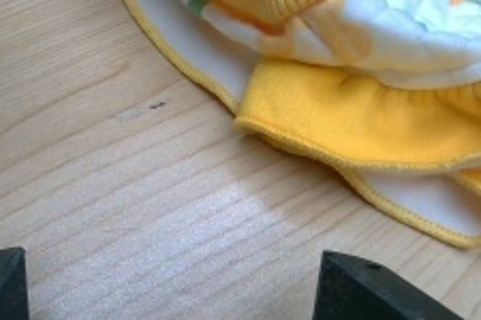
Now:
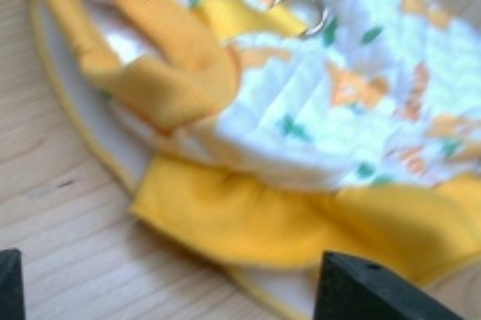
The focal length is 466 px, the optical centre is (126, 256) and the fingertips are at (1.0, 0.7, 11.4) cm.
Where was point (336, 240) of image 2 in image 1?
[480, 141]
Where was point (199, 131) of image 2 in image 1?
[320, 17]
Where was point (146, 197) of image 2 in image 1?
[255, 105]
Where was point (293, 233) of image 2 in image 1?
[427, 137]
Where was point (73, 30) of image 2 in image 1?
out of view
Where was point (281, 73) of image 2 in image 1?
out of view
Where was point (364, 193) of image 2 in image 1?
out of view
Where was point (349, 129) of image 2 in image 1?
[478, 24]
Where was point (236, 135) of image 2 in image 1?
[365, 16]
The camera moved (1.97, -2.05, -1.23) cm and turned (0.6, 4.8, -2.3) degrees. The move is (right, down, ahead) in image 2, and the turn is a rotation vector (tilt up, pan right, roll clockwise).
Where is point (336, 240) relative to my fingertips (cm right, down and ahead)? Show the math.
Same point in image 1: (480, 141)
Lens distortion: small
Without the rotation = (480, 141) rotated by (-0.6, -4.8, 2.3) degrees = (425, 165)
Disparity in x = 425 - 336 = 89 px
Pixels from centre = 425 - 126 = 299 px
Depth = (focal length * move right - pixels from centre * move ahead) / disparity = (466 * 1.97 - 299 * (-1.23)) / 89 = (918.02 - (-367.77)) / 89 = 1285.79 / 89 = 14.4 cm
Right of the camera = (x - centre x) * depth / focal length = (336 - 126) * 14.4 / 466 = 6.5 cm
Down from the camera = (y - centre y) * depth / focal length = (240 - 256) * 14.4 / 466 = -0.5 cm
Offset = (right, down, depth) - fingertips = (6.5, -0.5, 14.4) - (1.0, 0.7, 11.4) = (5.5, -1.2, 3.0) cm
If I closed now, would that point be between the fingertips? no
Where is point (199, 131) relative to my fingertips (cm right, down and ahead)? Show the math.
Same point in image 1: (320, 17)
Lens distortion: small
Without the rotation = (320, 17) rotated by (-0.6, -4.8, 2.3) degrees = (284, 37)
Disparity in y = 37 - 131 = -94 px
Pixels from centre = 37 - 256 = -219 px
Depth = (focal length * move down - pixels from centre * move ahead) / disparity = (466 * (-2.05) - (-219) * (-1.23)) / (-94) = (-955.3 - 269.37) / (-94) = -1224.67 / (-94) = 13.0 cm
Right of the camera = (x - centre x) * depth / focal length = (199 - 126) * 13.0 / 466 = 2.0 cm
Down from the camera = (y - centre y) * depth / focal length = (131 - 256) * 13.0 / 466 = -3.5 cm
Offset = (right, down, depth) - fingertips = (2.0, -3.5, 13.0) - (1.0, 0.7, 11.4) = (1.0, -4.2, 1.6) cm
If I closed now, would that point be between the fingertips? no
